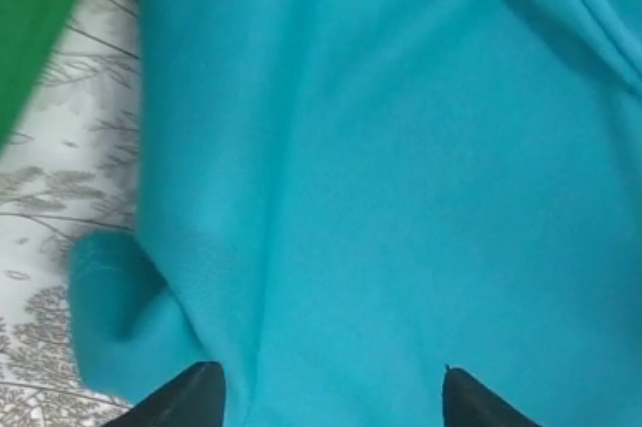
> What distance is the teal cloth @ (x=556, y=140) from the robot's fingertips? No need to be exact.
approx. 19 cm
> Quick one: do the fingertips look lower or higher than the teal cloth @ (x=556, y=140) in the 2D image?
lower
